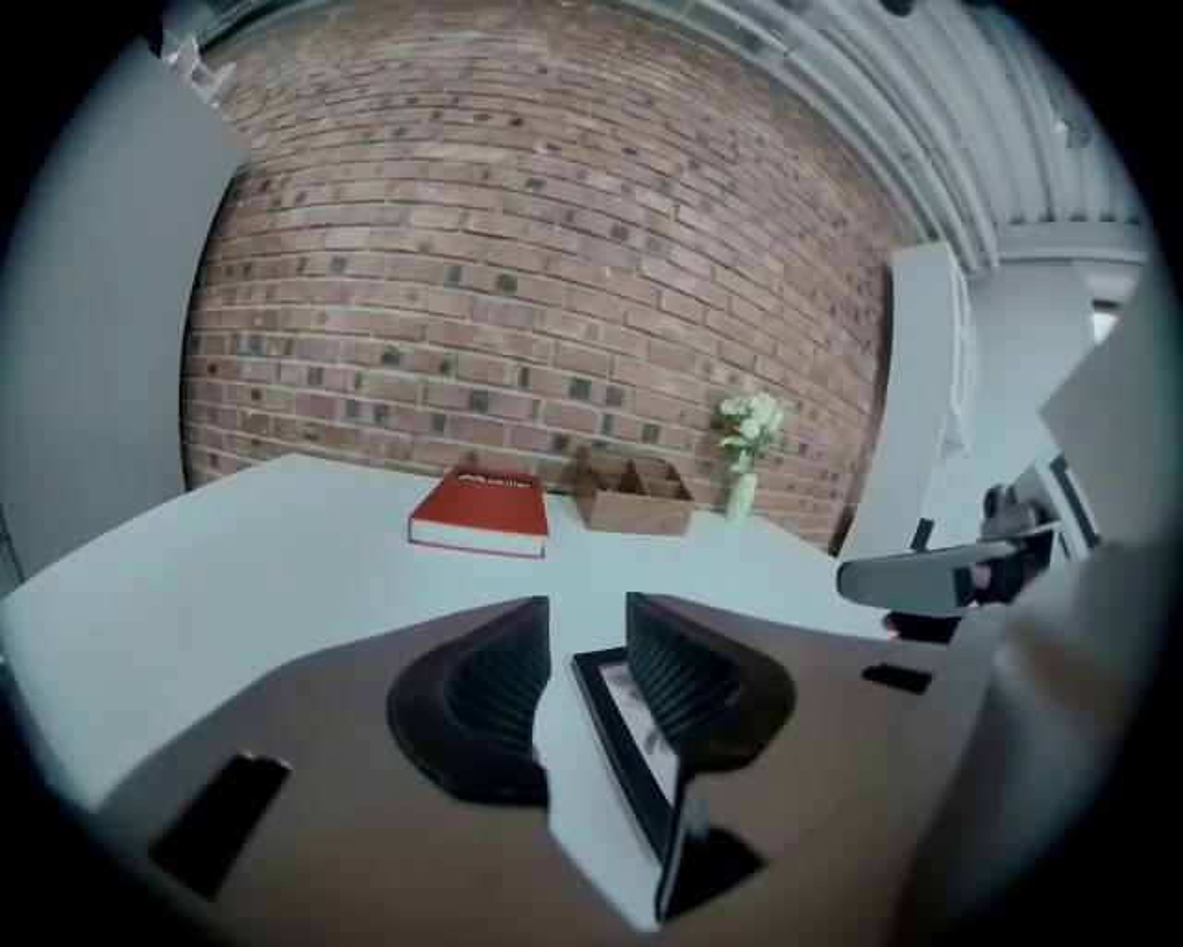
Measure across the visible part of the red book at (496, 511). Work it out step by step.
Physical size ≈ 16.1 cm
Opposite edges: (422, 503), (543, 517)
Size in the image = √((543 - 422)² + (517 - 503)²) = 122 px
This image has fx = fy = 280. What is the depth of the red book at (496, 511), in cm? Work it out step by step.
Depth = focal length × physical size / size in the image = 280 × 16.1 / 122 = 37.0 cm
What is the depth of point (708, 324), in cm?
57.0
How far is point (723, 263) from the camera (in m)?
0.539
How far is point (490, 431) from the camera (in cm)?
52.4
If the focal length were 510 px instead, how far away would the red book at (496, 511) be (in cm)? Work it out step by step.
Depth = focal length × physical size / size in the image = 510 × 16.1 / 122 = 67.3 cm
